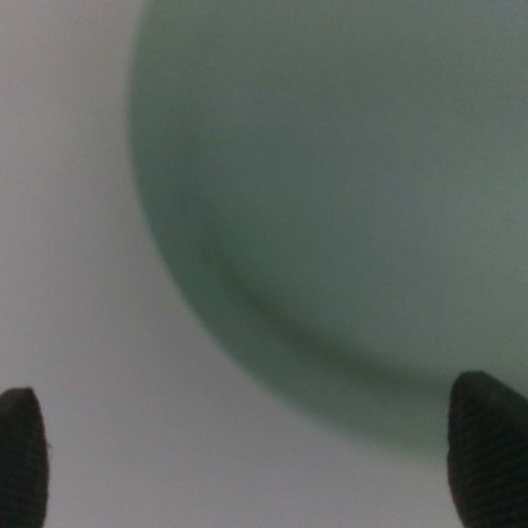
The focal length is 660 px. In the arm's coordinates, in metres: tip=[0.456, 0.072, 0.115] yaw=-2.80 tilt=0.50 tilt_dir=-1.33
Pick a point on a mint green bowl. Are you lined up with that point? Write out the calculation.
Mint green bowl: at (423, 191)
Going straight down, the gripper lands at: (231, 401)
Offset right in the picture ≈ 0.062 m
Offset up in the picture ≈ 0.065 m
Picture right, in the arm's axes = (cos(yaw), sin(yaw)) = (cos(-2.80), sin(-2.80)) = (-0.942, -0.335)
Picture up, in the arm's axes = (-sin(yaw), cos(yaw)) = (0.335, -0.942)
Move = offset right · picture right + offset up · picture up = 0.062 · (-0.942, -0.335) + 0.065 · (0.335, -0.942) = (-0.037, -0.082) m
Goal = tip + move = (0.456, 0.072) + (-0.037, -0.082) = (0.419, -0.010) m
Length of the move = √((-0.037)² + (-0.082)²) = 0.090 m
Lined up (within 0.02 m)? 0.090 ≥ 0.02, so no
